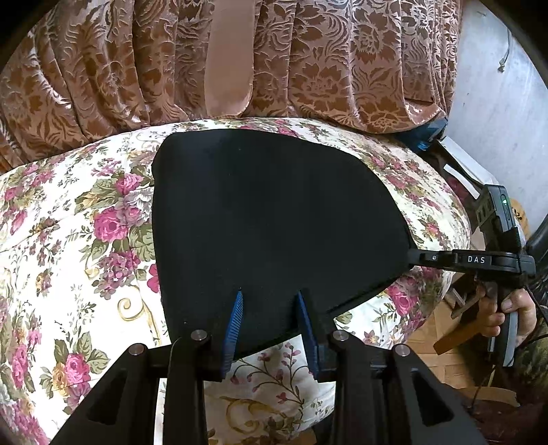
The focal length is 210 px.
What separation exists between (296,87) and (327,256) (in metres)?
0.597

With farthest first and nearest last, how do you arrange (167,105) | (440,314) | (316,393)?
1. (440,314)
2. (167,105)
3. (316,393)

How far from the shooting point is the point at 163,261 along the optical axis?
125mm

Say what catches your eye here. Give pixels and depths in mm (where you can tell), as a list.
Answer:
- bed (68, 239)
- pants (270, 219): 157 mm

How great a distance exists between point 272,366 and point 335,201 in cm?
15.9

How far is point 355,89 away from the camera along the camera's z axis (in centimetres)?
49.7

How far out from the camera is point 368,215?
20.3 cm

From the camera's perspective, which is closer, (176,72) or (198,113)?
(176,72)

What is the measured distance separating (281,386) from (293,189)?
16.6 centimetres

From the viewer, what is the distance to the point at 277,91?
1.583 feet

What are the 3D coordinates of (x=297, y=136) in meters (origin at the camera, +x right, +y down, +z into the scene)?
(0.070, -0.255, 0.480)

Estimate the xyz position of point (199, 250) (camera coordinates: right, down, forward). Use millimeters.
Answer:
(-45, 7, 130)

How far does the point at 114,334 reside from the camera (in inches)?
5.10

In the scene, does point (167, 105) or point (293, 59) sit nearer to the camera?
point (167, 105)

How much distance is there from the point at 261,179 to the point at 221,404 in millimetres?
186

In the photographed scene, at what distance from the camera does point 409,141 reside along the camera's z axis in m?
0.669

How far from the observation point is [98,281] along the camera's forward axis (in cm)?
15.6

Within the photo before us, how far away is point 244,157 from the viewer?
18.2 cm
